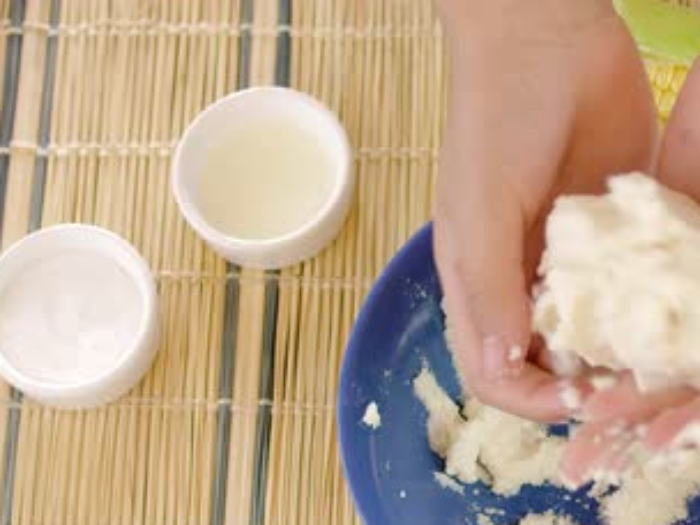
* **the cup of oil at [265, 176] camera distance:** 72.4 centimetres.
* **the cup of oil at [265, 176] width:** 6.5 centimetres.
* **the small white cup at [51, 295]/the dough ball farther from lens:** The small white cup.
